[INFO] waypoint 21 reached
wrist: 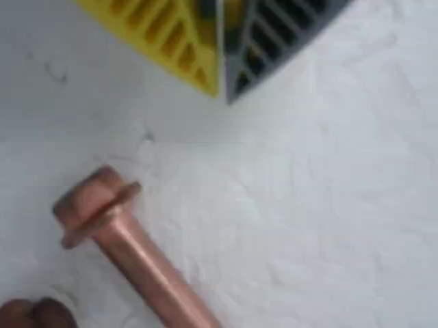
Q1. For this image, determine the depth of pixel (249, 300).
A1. Estimated at 0.143 m.

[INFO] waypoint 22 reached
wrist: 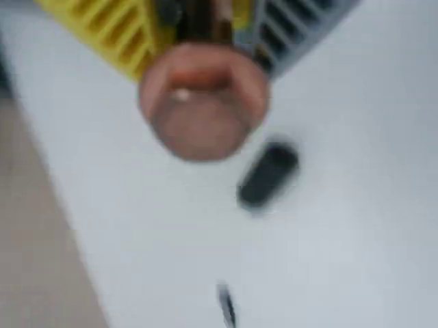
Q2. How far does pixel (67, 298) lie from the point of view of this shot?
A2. It's 0.209 m away.

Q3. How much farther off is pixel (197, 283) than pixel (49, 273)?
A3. 0.047 m, approximately.

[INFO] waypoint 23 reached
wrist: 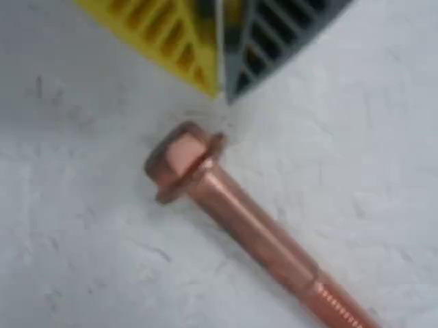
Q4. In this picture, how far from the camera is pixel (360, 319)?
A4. Close to 0.130 m.

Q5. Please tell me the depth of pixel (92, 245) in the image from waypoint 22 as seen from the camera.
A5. 0.240 m.

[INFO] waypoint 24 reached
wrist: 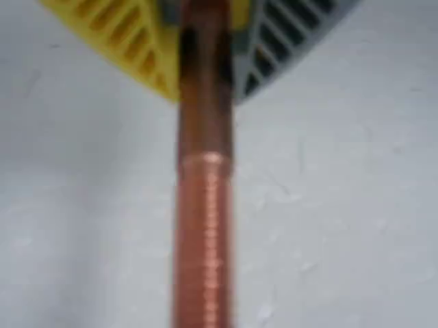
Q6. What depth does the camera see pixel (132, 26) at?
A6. It's about 0.080 m away.

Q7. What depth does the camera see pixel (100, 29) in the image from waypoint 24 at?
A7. I'd say 0.076 m.

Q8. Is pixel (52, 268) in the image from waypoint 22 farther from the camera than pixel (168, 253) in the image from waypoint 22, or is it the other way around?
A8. Pixel (168, 253) in the image from waypoint 22, by depth.

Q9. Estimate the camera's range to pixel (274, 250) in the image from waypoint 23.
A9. It's roughly 0.130 m from the lens.

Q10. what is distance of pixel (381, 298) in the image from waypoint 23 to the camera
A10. Close to 0.139 m.

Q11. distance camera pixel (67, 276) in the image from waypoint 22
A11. The camera is 0.217 m from pixel (67, 276) in the image from waypoint 22.

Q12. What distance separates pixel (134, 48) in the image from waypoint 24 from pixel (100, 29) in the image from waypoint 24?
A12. Just about 0.012 m.

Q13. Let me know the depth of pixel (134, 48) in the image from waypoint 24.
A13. 0.086 m.

